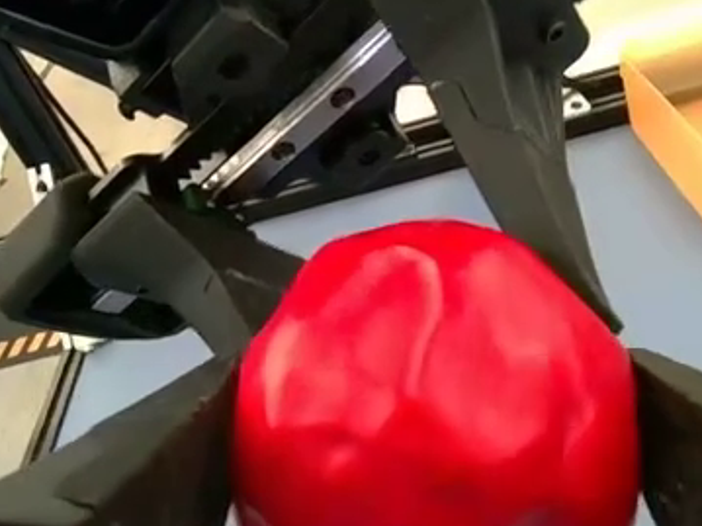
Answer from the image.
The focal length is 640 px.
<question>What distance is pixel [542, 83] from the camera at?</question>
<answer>Maybe 128 mm.</answer>
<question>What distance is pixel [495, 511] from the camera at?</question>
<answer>Maybe 77 mm.</answer>
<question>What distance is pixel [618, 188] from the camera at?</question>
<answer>Maybe 477 mm.</answer>
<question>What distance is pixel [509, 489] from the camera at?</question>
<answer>Maybe 76 mm.</answer>
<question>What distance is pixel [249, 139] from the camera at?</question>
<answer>Maybe 156 mm.</answer>
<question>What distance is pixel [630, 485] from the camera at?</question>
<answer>Maybe 86 mm.</answer>
